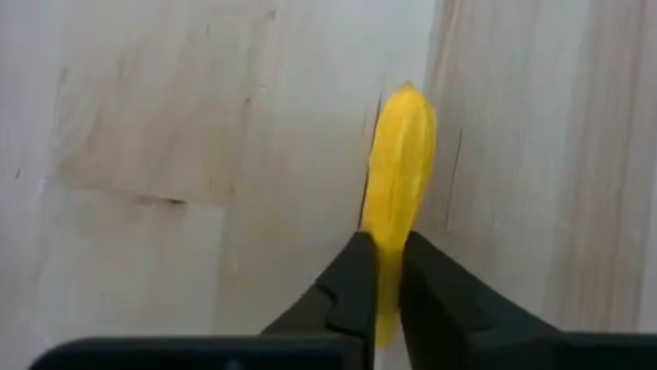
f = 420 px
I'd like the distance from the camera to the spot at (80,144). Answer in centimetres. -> 10.4 centimetres
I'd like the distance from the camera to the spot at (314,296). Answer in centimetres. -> 7.0 centimetres
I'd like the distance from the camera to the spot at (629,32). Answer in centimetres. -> 11.5 centimetres
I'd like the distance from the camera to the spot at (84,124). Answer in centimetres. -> 10.4 centimetres
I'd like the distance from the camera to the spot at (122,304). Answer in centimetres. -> 10.8 centimetres
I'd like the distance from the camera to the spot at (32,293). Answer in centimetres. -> 10.6 centimetres
